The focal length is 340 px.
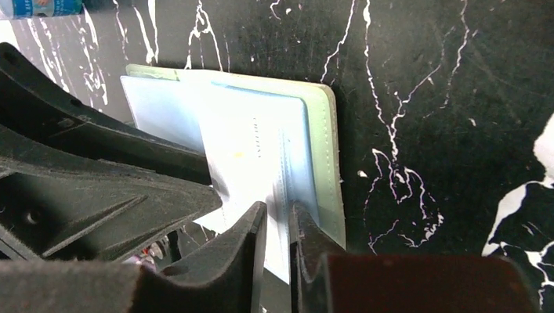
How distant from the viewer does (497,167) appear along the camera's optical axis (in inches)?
3.60

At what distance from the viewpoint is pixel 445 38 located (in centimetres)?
9.0

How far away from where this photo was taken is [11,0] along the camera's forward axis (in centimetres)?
23.1

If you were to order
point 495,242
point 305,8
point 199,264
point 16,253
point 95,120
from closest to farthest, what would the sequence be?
point 199,264 → point 495,242 → point 305,8 → point 16,253 → point 95,120

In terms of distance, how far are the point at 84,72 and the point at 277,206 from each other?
0.26m

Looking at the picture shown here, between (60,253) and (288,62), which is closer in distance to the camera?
(288,62)

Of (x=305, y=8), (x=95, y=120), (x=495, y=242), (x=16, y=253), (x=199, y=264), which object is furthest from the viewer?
(x=95, y=120)

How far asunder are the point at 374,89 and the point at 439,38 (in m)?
0.03

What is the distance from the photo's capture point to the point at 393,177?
11.7cm

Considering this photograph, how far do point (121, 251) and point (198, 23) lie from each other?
0.12 m

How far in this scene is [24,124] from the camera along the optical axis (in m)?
0.17

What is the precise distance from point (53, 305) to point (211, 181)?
0.16 metres

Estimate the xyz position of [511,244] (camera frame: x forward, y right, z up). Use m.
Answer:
(0.095, 0.069, -0.026)

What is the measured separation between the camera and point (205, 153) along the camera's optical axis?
7.54 inches

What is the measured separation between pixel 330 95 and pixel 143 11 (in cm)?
13.8

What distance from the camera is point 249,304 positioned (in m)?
0.11

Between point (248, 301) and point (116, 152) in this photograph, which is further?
point (116, 152)

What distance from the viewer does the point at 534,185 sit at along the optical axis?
0.09 meters

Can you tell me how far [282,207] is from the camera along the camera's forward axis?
15.1cm

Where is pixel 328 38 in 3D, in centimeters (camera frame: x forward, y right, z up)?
(11.7, 1.8, 4.0)

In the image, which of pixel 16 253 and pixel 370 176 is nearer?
pixel 370 176

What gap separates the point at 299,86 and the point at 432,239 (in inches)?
2.88

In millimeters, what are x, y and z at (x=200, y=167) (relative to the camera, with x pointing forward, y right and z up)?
(188, -42, -6)
